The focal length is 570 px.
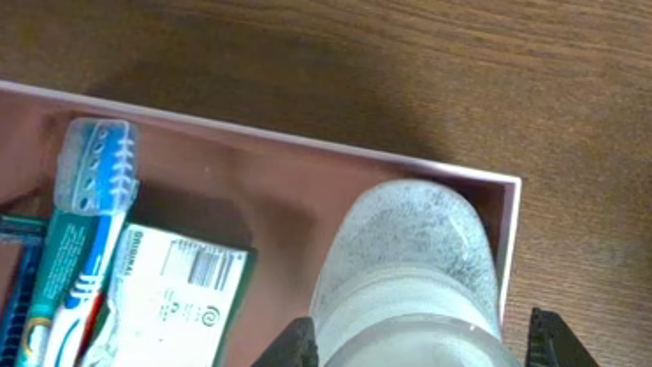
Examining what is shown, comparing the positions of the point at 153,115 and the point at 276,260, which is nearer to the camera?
the point at 153,115

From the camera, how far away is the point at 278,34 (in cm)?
26.7

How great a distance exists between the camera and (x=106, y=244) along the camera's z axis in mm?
231

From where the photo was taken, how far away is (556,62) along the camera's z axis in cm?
25.7

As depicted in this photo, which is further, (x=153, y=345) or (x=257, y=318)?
(x=257, y=318)

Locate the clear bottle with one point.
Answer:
[405, 264]

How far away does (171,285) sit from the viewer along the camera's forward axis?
23.4 cm

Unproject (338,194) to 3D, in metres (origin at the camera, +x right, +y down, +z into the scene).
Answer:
(0.006, 0.004, 0.259)

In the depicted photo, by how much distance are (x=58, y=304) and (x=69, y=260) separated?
0.017 m

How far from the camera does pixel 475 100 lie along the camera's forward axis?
0.259 meters

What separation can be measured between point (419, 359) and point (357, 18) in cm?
21.2

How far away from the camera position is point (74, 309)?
23.0 cm

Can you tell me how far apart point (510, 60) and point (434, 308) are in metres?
0.197

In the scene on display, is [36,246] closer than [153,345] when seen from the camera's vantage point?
No

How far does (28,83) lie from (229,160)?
9.8 centimetres

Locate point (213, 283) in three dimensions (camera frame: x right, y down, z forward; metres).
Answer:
(-0.043, 0.039, 0.234)

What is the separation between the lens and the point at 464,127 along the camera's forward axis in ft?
0.848

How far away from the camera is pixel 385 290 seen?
0.324 ft
